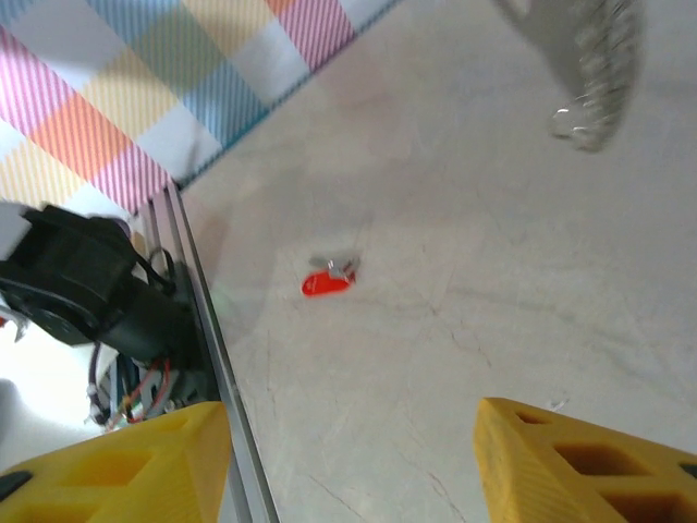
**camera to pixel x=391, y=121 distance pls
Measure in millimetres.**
About 427 millimetres

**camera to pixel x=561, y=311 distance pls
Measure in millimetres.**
About 234 millimetres

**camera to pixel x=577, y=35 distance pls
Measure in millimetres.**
About 353 millimetres

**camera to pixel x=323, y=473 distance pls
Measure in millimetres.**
About 254 millimetres

